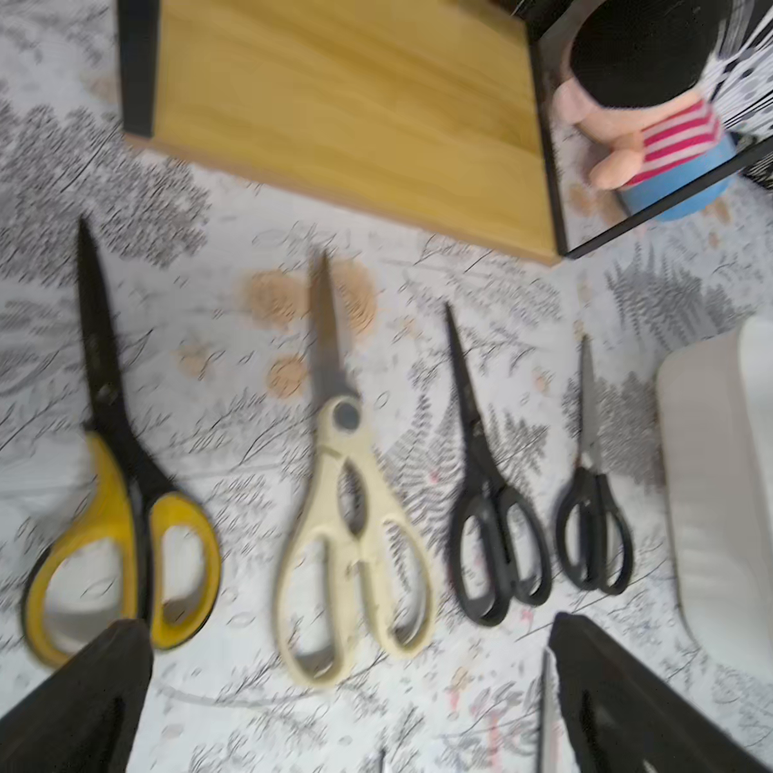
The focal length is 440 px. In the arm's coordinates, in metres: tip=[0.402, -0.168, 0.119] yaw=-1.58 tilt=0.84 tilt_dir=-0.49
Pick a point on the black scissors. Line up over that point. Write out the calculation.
Black scissors: at (486, 500)
Where the gripper would land: (227, 572)
Offset right in the picture ≈ 0.140 m
Offset up in the picture ≈ 0.028 m
Picture right, in the arm's axes = (cos(yaw), sin(yaw)) = (cos(-1.58), sin(-1.58)) = (-0.009, -1.000)
Picture up, in the arm's axes = (-sin(yaw), cos(yaw)) = (1.000, -0.009)
Move = offset right × picture right + offset up × picture up = 0.140 × (-0.009, -1.000) + 0.028 × (1.000, -0.009) = (0.027, -0.140) m
Target = tip + move = (0.402, -0.168) + (0.027, -0.140) = (0.429, -0.308) m
Length of the move = √(0.027² + (-0.140)²) = 0.143 m
Lined up to begin with (within 0.02 m)? 0.143 ≥ 0.02, so no
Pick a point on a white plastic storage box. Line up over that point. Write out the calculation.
White plastic storage box: at (770, 516)
Where the gripper would land: (227, 572)
Offset right in the picture ≈ 0.325 m
Offset up in the picture ≈ 0.019 m
Picture right, in the arm's axes = (cos(yaw), sin(yaw)) = (cos(-1.58), sin(-1.58)) = (-0.009, -1.000)
Picture up, in the arm's axes = (-sin(yaw), cos(yaw)) = (1.000, -0.009)
Move = offset right × picture right + offset up × picture up = 0.325 × (-0.009, -1.000) + 0.019 × (1.000, -0.009) = (0.016, -0.325) m
Target = tip + move = (0.402, -0.168) + (0.016, -0.325) = (0.418, -0.493) m
Length of the move = √(0.016² + (-0.325)²) = 0.325 m
Lined up to begin with (within 0.02 m)? 0.325 ≥ 0.02, so no
